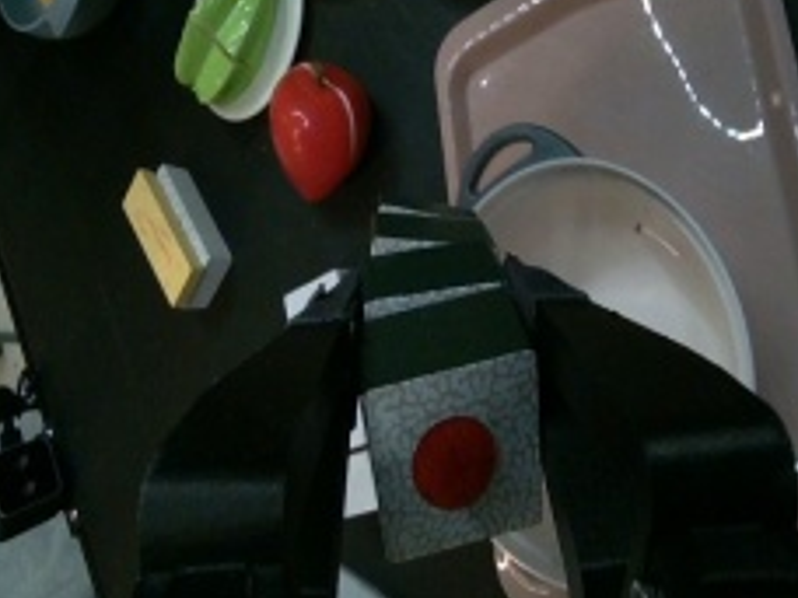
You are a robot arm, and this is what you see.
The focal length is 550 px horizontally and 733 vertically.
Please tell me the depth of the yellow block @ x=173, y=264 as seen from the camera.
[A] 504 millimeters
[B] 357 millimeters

[B] 357 millimeters

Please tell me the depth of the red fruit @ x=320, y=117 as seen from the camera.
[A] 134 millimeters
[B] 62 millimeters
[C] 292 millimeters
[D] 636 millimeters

[C] 292 millimeters

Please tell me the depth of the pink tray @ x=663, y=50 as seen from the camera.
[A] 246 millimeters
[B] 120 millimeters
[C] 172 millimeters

[A] 246 millimeters

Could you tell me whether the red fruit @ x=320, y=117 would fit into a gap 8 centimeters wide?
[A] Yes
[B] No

[A] Yes

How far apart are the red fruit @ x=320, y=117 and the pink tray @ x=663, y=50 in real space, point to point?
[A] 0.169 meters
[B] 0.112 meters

[A] 0.169 meters

